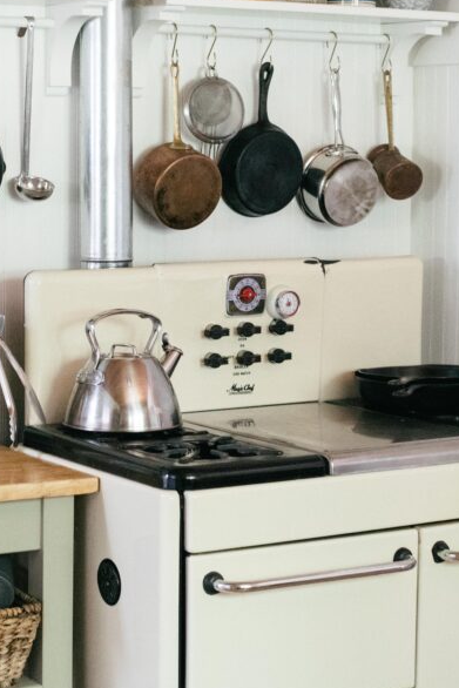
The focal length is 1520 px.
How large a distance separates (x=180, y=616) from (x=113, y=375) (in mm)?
490

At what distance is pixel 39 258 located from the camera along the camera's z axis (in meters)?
3.00

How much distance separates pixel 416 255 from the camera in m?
3.48

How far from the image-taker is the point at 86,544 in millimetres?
2596

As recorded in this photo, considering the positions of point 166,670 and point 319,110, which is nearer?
point 166,670

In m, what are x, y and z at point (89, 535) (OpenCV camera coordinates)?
(-0.24, 0.33, 2.58)

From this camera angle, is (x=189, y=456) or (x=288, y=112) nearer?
(x=189, y=456)

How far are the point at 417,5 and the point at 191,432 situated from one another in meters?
1.11

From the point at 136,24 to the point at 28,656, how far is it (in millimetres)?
1241

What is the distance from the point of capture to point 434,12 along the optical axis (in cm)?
327

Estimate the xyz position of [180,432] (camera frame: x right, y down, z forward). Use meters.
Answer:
(-0.09, 0.16, 2.73)

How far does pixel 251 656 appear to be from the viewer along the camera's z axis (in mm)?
2431

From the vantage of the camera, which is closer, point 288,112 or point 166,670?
point 166,670

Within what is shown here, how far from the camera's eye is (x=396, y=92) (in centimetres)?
342

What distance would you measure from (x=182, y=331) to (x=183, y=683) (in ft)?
2.67

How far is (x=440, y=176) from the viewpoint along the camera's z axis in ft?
11.2

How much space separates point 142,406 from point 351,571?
47 cm

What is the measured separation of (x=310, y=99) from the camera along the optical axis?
331cm

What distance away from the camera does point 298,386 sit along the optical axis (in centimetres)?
314

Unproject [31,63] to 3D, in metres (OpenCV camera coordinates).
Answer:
(-0.38, -0.53, 2.89)

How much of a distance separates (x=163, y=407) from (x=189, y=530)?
1.22ft
